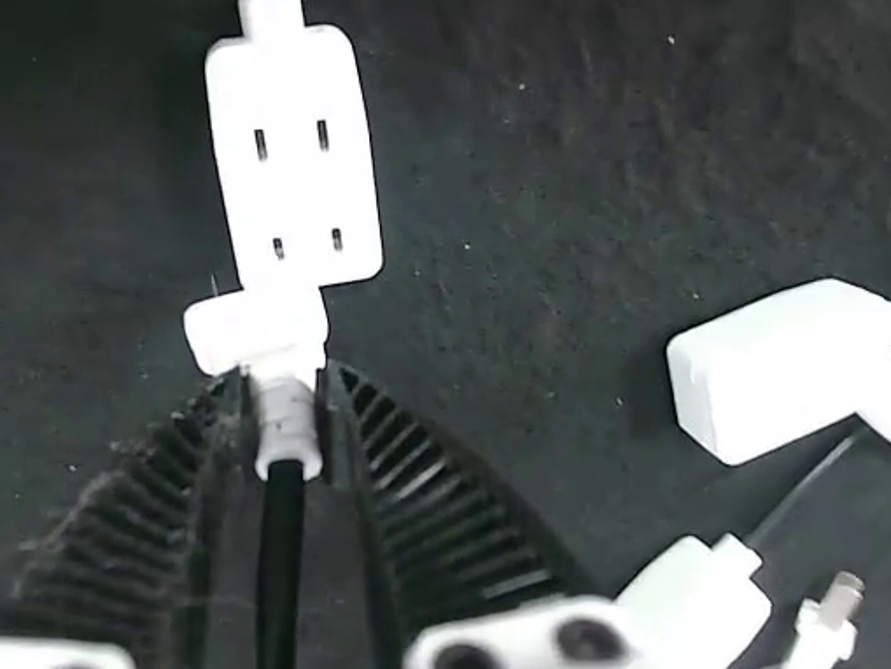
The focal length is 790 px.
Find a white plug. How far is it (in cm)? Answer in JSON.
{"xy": [785, 366], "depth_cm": 18.7}
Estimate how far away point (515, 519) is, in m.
0.10
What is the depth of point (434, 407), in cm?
20.0
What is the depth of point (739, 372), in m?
0.18
